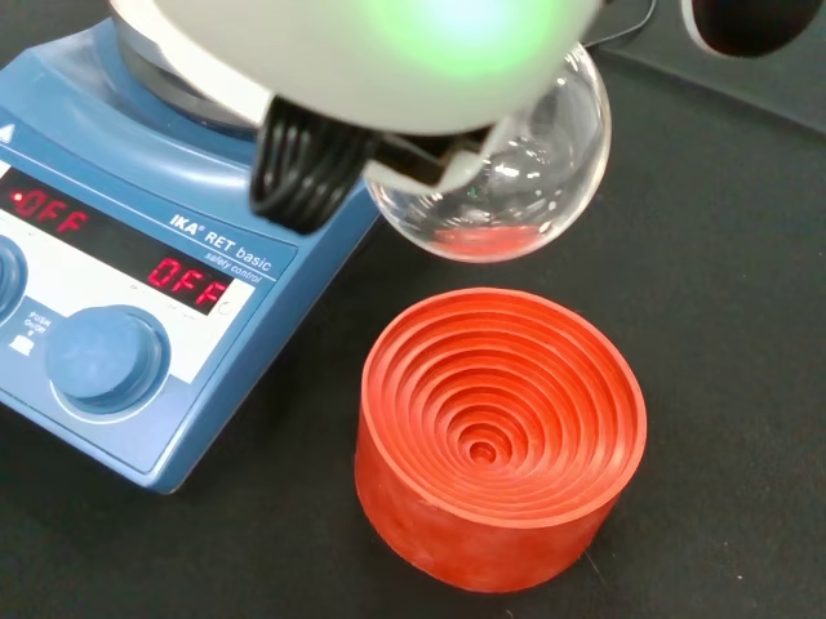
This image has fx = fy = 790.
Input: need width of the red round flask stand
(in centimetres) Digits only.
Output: 8.9
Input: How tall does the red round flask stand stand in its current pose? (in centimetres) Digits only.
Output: 4.7
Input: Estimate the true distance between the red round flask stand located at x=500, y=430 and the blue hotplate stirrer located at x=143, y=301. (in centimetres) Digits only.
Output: 13.6
